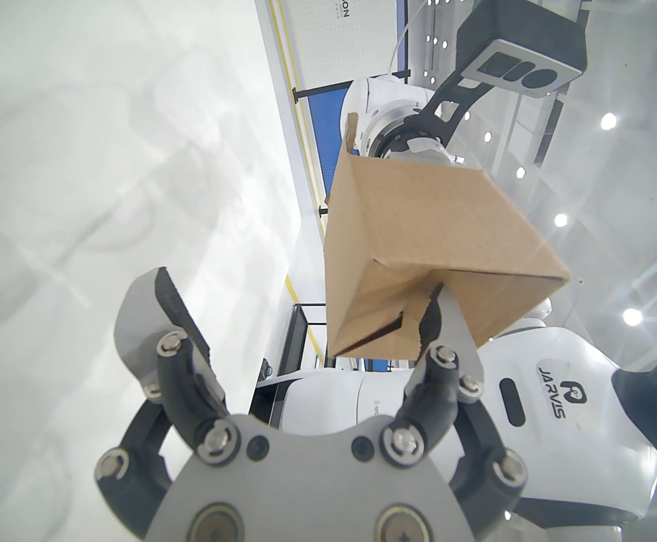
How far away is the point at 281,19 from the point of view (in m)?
2.109

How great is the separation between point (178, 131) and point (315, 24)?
2884 mm

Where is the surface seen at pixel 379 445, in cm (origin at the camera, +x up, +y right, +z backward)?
(-4.0, 1.5, -5.7)

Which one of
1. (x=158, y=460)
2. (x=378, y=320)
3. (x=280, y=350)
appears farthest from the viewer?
(x=280, y=350)

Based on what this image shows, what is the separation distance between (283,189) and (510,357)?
1.780 feet

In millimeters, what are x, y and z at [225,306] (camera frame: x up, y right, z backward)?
(-42, -119, -328)

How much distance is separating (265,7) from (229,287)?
2.809 meters

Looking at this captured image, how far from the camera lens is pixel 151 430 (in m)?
0.072

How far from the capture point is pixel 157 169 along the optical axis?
0.220 m

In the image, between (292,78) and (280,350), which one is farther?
(292,78)

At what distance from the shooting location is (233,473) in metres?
0.051

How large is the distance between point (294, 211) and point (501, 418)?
589 mm

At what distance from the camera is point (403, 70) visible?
2205 mm

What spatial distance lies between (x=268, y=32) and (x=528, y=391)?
294.6 centimetres

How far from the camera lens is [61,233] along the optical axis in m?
0.144

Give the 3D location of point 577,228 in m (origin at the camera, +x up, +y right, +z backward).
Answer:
(0.650, 3.671, -3.167)

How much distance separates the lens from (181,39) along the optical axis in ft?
0.794

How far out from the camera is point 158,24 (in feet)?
0.690

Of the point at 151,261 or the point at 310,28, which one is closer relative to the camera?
the point at 151,261

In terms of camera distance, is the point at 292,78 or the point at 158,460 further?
the point at 292,78

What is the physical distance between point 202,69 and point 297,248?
228.6 centimetres

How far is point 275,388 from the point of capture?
697mm

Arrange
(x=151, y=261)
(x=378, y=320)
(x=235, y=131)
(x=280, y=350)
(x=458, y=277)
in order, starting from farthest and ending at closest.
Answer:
1. (x=280, y=350)
2. (x=235, y=131)
3. (x=151, y=261)
4. (x=378, y=320)
5. (x=458, y=277)
